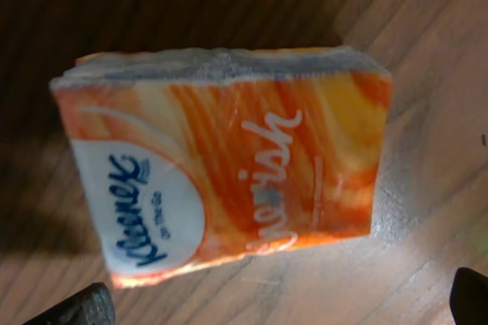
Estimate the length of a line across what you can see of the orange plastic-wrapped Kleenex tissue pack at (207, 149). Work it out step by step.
Actual size ≈ 7.1 cm
Endpoints: (82, 179), (388, 107)
Size in the image = √((388 − 82)² + (179 − 107)²) = 314 px
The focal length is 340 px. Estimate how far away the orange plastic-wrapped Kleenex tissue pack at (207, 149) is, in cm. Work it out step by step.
Distance = focal length × actual size ÷ size in the image = 340 × 7.1 ÷ 314 = 7.7 cm
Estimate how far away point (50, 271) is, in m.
0.11
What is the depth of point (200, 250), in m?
0.08
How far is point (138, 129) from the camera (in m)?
0.07
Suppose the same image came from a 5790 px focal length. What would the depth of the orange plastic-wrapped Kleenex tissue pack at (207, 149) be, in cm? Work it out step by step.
Distance = focal length × actual size ÷ size in the image = 5790 × 7.1 ÷ 314 = 130.9 cm
